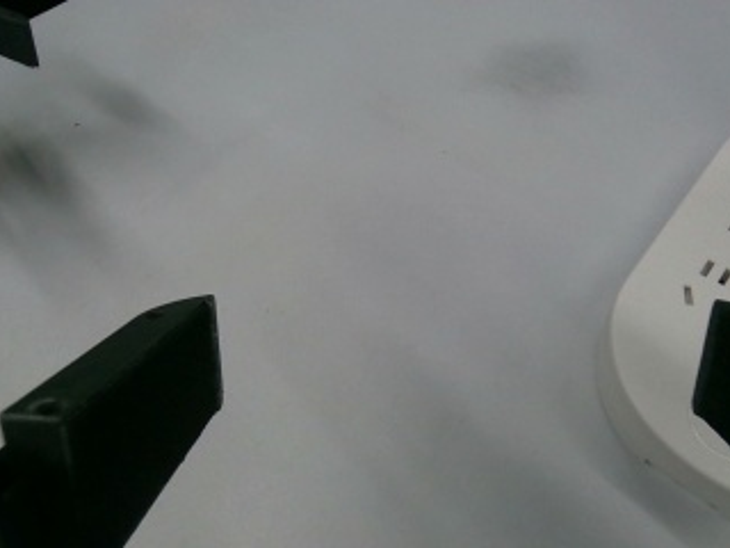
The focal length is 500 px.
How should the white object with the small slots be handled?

Grip it gently by its outer edges and avoid pushing anything into the slots.

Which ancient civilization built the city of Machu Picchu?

The Inca

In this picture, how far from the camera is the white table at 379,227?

Roughly 25.2 cm.

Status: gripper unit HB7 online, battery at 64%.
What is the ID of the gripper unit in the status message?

HB7

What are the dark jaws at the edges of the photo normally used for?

They are normally used for gripping and picking up objects.

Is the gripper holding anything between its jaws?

No, nothing that can be seen.

